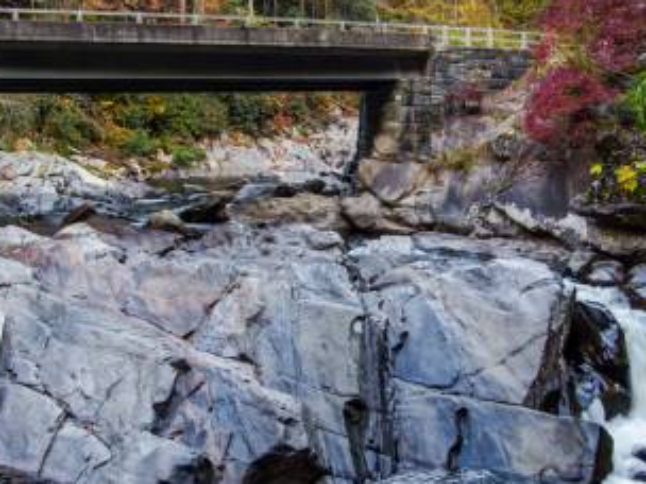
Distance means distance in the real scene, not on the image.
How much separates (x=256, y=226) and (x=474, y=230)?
7.53 m

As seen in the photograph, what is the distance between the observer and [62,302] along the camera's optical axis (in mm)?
15805

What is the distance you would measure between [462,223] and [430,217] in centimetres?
145

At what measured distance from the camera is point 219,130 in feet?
152

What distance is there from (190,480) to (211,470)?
59 cm

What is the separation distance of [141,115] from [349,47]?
17601 mm

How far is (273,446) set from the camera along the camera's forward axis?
41.3ft

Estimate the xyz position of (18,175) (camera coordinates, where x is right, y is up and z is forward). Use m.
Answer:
(-12.44, 2.69, 32.84)

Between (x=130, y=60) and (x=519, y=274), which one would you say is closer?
(x=519, y=274)

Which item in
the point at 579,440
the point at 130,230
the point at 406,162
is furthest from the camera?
the point at 406,162

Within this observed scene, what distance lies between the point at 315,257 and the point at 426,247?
7450mm

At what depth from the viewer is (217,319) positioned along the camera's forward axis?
613 inches

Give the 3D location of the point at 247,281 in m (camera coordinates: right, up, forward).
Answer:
(-1.53, -0.82, 16.11)

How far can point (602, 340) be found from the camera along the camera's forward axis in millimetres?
16571

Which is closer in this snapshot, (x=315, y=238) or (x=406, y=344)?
(x=406, y=344)

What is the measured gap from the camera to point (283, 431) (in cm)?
1279

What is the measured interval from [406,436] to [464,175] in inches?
648

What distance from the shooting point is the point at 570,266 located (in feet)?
72.5

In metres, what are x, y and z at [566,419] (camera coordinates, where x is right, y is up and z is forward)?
(4.32, -3.15, 13.68)

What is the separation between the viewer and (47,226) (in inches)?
995

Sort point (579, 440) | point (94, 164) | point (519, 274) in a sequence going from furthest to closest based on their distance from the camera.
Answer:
point (94, 164) > point (519, 274) > point (579, 440)

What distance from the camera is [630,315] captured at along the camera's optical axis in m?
18.0

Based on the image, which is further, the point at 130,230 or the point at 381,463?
the point at 130,230
